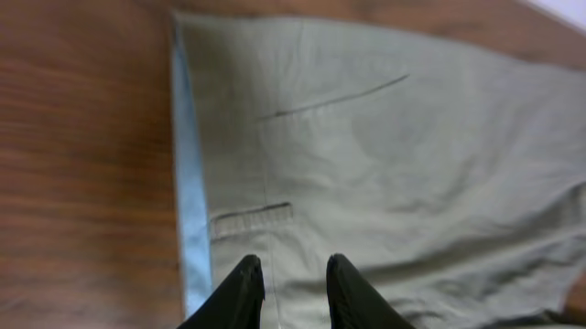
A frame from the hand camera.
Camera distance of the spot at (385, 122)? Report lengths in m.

0.254 meters

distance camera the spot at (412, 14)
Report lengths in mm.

289 millimeters

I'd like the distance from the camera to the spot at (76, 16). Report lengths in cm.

16.9 centimeters

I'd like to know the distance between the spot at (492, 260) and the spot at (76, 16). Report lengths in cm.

37.9 centimeters

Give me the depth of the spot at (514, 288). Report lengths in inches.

11.4 inches

